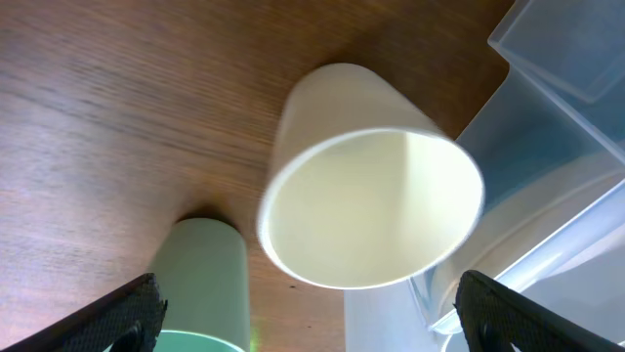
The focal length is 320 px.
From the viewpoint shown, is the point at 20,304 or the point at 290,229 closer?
the point at 290,229

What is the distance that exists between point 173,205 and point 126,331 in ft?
0.461

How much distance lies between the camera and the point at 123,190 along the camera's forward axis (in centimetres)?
19.8

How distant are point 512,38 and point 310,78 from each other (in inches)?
3.99

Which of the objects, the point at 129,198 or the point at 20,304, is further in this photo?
the point at 20,304

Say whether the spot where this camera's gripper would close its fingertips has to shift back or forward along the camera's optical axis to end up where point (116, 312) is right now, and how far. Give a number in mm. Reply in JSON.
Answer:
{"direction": "back", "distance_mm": 22}

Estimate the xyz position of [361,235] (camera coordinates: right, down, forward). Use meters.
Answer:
(0.022, 0.027, 0.148)

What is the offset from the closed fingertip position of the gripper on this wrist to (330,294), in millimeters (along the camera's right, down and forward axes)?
(16, 74, 194)

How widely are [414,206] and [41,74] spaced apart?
0.188 metres

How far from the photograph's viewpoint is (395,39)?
0.499 ft

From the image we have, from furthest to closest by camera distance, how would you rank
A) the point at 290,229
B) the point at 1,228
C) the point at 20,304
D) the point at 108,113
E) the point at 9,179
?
the point at 20,304 > the point at 1,228 > the point at 9,179 > the point at 108,113 > the point at 290,229

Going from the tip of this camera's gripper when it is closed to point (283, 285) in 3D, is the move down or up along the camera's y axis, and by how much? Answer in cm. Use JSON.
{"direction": "down", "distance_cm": 6.0}

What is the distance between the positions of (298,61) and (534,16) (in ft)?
0.373

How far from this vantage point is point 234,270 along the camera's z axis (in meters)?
0.195

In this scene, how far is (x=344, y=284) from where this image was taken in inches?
5.15

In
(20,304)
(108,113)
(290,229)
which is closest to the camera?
(290,229)

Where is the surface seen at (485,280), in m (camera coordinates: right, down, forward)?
(0.046, 0.028, 0.084)

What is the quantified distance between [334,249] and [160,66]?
120 mm

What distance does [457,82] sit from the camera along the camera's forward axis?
0.168 metres

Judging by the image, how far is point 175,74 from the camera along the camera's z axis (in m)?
0.156

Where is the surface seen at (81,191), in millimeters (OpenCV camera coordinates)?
(-145, 9, 196)

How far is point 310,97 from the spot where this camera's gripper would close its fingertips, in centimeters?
7.7

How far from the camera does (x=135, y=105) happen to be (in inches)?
6.45

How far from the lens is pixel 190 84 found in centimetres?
15.9

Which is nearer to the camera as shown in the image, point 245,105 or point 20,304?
point 245,105

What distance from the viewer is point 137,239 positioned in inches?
8.95

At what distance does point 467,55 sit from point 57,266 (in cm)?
31.4
